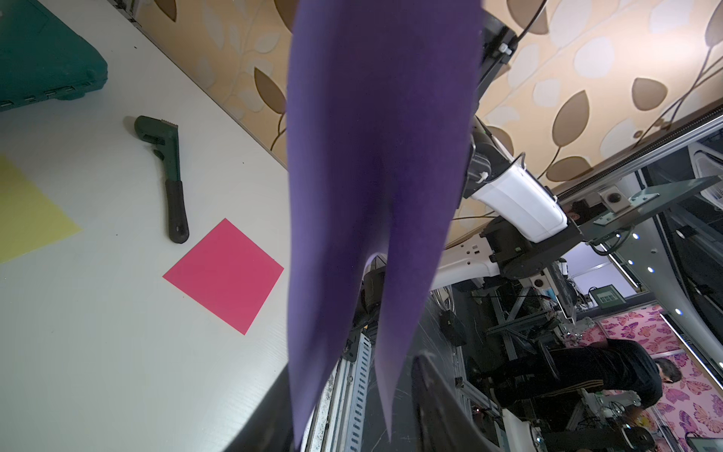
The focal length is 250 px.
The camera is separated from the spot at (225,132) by 57.7 centimetres.
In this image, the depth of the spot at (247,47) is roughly 60.2 centimetres.
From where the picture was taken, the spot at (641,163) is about 57.8 centimetres away.
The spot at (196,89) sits 57.7 centimetres from the camera.
